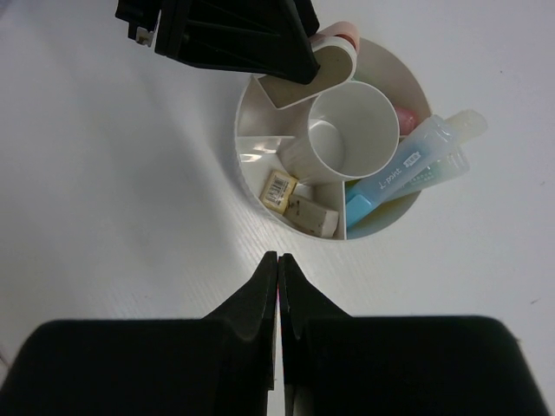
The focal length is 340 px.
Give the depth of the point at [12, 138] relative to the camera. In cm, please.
28.1
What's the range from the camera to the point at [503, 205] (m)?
0.372
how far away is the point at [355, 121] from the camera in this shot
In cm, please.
24.7
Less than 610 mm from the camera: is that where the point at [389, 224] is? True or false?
true
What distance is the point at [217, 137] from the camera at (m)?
0.313
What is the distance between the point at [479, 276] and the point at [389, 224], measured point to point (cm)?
19.4
